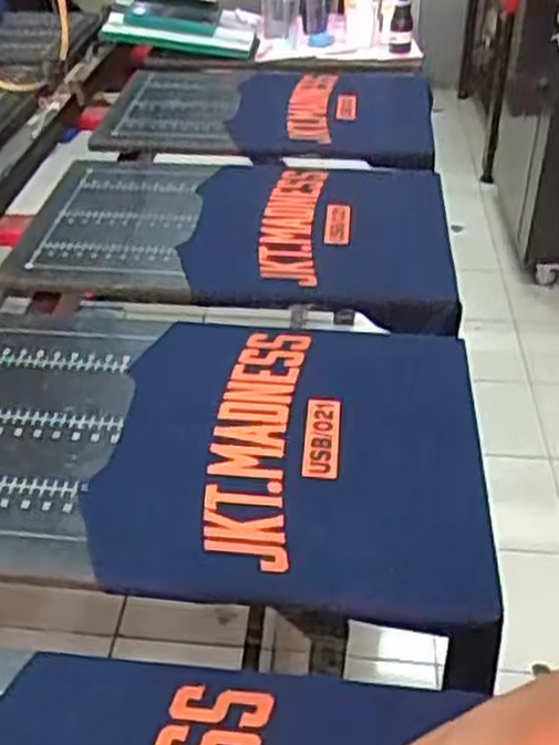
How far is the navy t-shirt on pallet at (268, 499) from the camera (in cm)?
88.6
